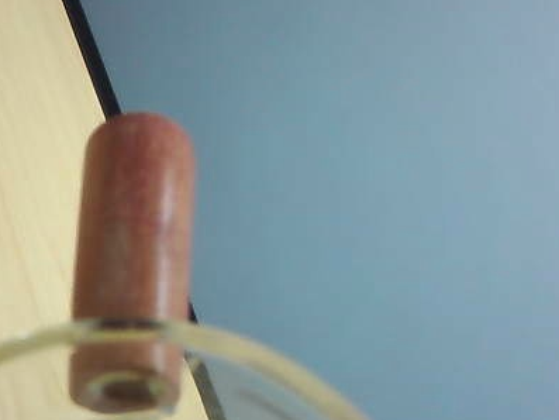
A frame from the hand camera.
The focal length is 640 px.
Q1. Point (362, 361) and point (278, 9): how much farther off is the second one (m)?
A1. About 0.26m further away.

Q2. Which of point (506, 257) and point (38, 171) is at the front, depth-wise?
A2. Point (38, 171) is closest.

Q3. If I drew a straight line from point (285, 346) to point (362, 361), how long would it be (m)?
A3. About 0.22m.

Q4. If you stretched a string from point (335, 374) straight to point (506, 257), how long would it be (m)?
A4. I'd say 0.50m.

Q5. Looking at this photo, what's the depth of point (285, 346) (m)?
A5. Maybe 1.71m.

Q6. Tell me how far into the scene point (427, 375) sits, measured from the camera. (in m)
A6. Close to 1.50m.

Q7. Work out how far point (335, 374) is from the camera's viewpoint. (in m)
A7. That's 1.62m.

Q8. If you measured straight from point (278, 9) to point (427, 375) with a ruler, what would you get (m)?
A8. The distance is about 1.07m.

